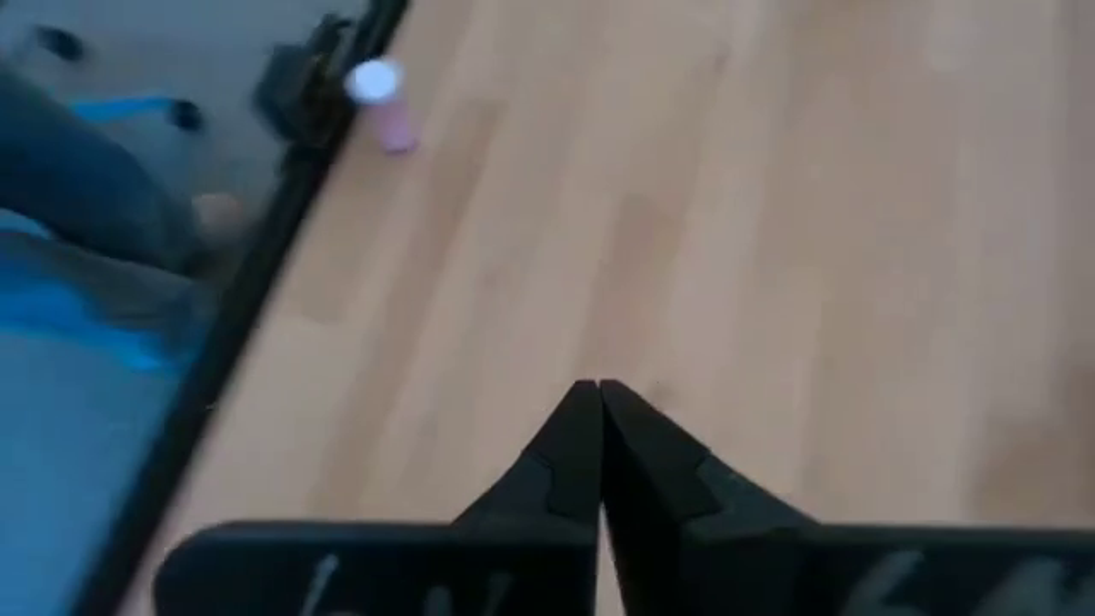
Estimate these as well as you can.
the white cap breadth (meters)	0.032
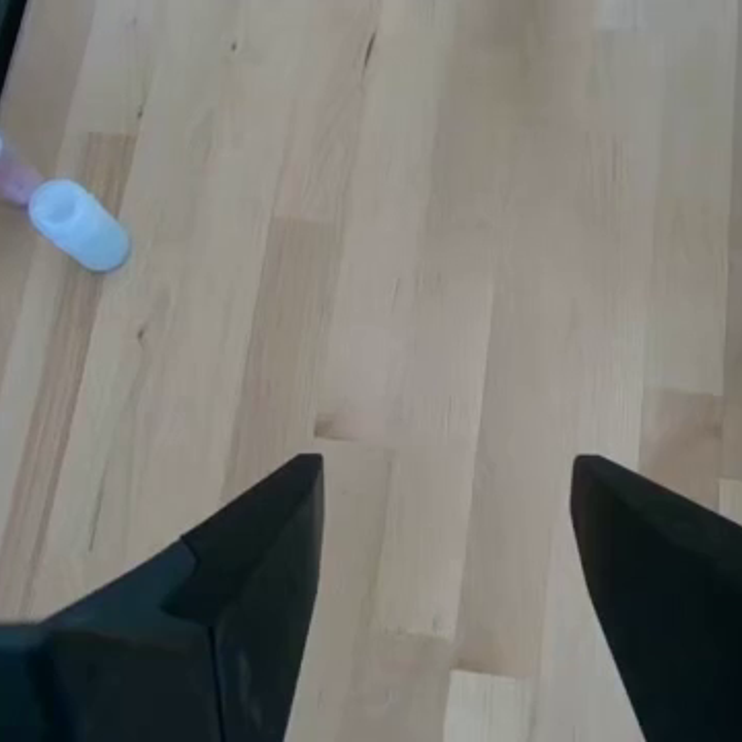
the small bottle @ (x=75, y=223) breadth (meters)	0.031
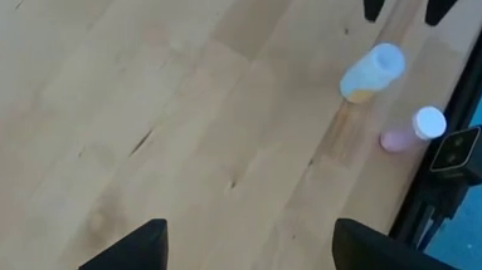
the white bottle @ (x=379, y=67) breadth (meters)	0.032
